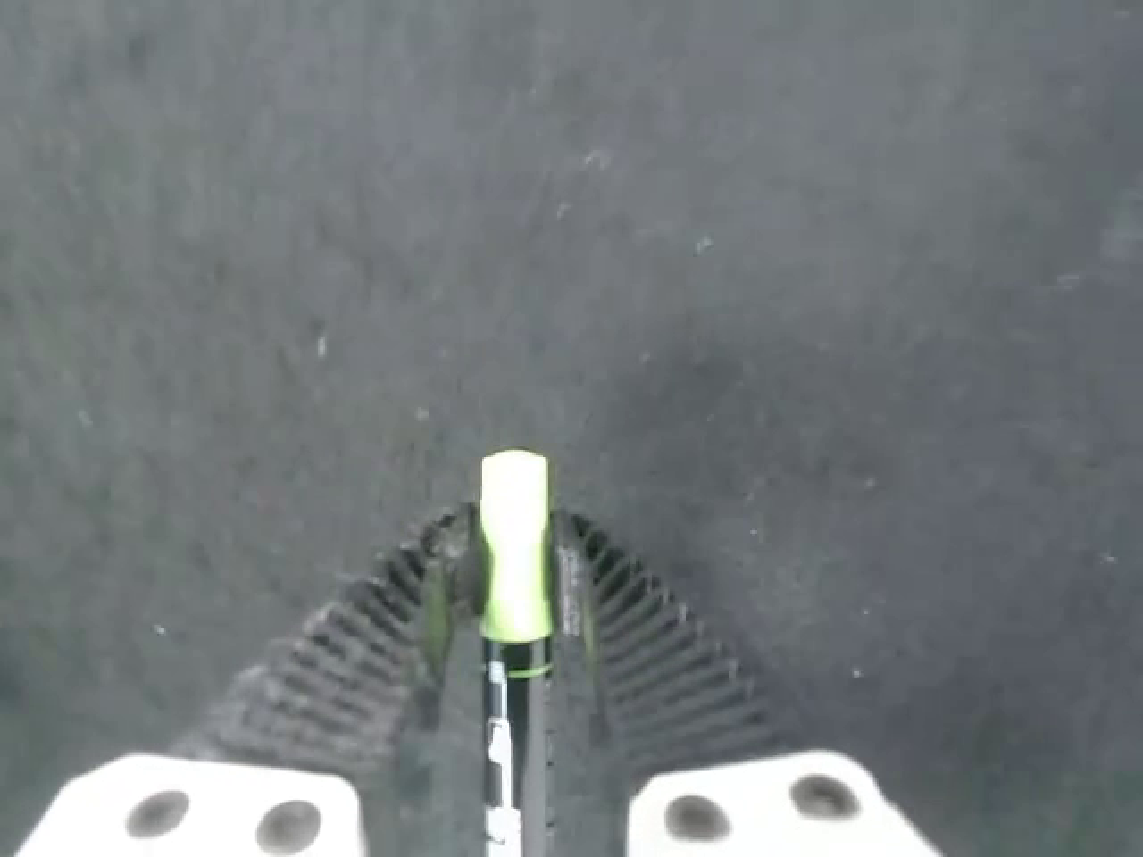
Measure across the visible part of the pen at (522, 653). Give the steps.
True span ≈ 1.0 cm
Endpoints: (484, 653), (550, 653)
Span in the image = 550 - 484 = 66 px
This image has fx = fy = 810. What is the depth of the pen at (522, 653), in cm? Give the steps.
Depth = focal length × true span / span in the image = 810 × 1.0 / 66 = 12.3 cm
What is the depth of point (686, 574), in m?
0.160
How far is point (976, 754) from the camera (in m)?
0.169
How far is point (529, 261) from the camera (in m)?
0.148
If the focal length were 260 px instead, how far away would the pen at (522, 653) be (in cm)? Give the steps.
Depth = focal length × true span / span in the image = 260 × 1.0 / 66 = 3.9 cm
